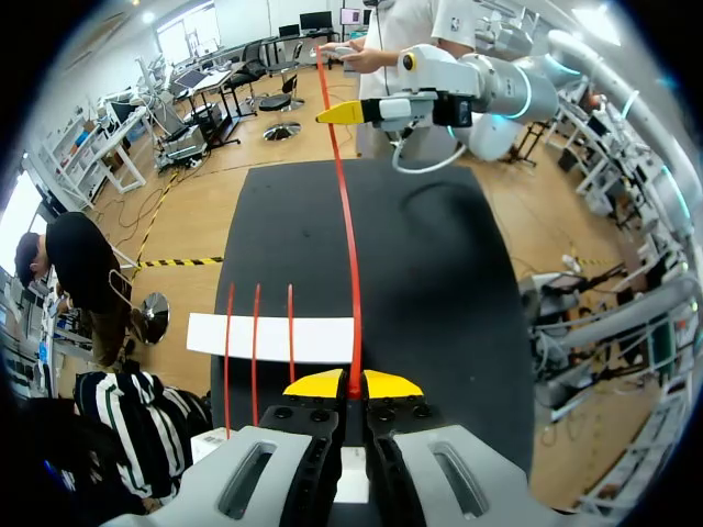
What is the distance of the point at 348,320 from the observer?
320 millimetres

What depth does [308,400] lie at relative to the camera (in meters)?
0.073

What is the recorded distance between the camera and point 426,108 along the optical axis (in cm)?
20.9

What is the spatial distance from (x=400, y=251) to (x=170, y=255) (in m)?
1.716

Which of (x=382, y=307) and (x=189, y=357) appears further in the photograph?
(x=189, y=357)

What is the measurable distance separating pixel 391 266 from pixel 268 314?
26.6 cm

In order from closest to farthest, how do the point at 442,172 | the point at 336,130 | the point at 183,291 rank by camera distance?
1. the point at 442,172
2. the point at 183,291
3. the point at 336,130

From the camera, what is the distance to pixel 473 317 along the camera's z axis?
0.433 metres

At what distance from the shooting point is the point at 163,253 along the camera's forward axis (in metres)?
1.345

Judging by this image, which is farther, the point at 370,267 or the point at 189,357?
the point at 189,357

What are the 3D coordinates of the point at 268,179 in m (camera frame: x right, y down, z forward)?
(-0.244, -0.254, 0.576)

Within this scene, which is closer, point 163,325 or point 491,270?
point 491,270

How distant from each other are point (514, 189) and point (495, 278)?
6.093 ft

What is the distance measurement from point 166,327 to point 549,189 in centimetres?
368.3

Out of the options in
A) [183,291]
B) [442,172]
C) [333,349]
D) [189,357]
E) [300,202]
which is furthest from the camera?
[183,291]

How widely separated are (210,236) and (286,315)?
137.5cm

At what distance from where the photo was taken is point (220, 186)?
1.618 meters

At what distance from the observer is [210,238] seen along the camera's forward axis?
139.9cm

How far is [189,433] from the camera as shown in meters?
0.460

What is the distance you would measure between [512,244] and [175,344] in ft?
7.981

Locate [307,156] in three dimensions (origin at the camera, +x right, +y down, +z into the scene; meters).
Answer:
(-0.418, -0.968, 1.759)

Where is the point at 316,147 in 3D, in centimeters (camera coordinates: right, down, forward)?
(-34.8, -108.3, 181.3)

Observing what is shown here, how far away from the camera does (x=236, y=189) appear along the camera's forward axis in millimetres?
1595
